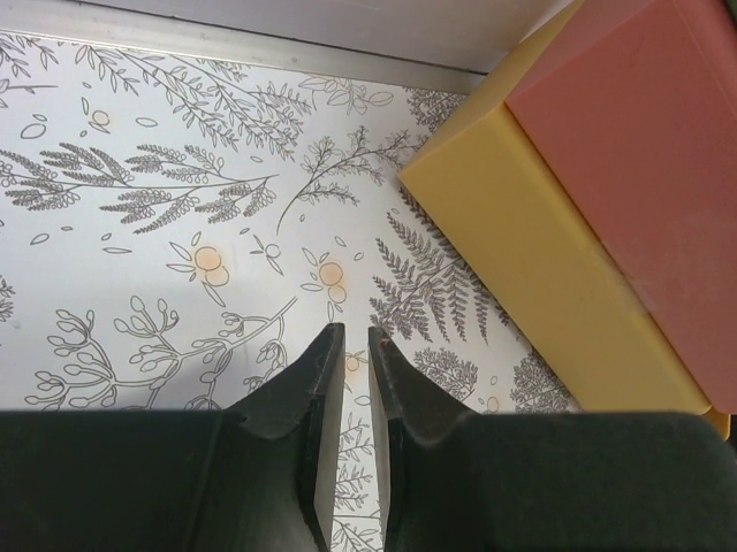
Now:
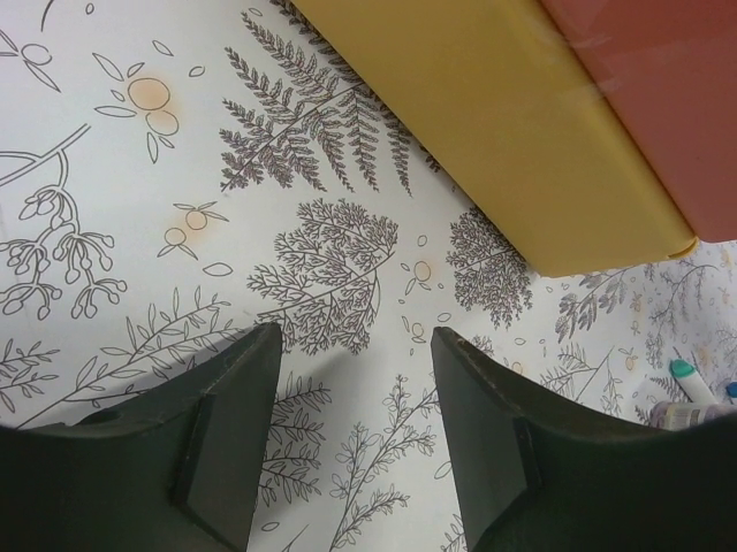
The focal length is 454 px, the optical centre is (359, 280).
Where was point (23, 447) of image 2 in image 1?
on the gripper
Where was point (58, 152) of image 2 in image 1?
[279, 316]
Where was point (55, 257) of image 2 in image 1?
hidden
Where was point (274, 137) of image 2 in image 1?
[402, 302]
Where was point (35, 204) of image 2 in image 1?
[265, 352]
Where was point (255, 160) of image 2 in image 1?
[389, 319]
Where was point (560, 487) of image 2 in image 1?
on the gripper
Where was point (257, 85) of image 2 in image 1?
[393, 264]
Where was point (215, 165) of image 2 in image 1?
[366, 323]
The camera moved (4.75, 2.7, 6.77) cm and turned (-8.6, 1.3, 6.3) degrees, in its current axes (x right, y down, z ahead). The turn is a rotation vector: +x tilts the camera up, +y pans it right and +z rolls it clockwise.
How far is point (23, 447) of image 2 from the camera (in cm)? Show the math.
In image 1: it moves with the camera, so can't triangulate
Estimated depth: about 4.1 cm
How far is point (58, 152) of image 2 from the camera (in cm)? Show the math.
In image 1: (279, 316)
Lens distortion: small
Without the rotation = (279, 316) rotated by (8.6, -1.3, -6.3) degrees = (269, 257)
Parallax in x = 269 - 58 = 211 px
Pixels from centre = 269 - 359 = -90 px
Depth = (focal length * move right - pixels from centre * move ahead) / parallax = (454 * 4.75 - (-90) * 6.77) / 211 = (2156.5 - (-609.3)) / 211 = 2765.8 / 211 = 13.1 cm
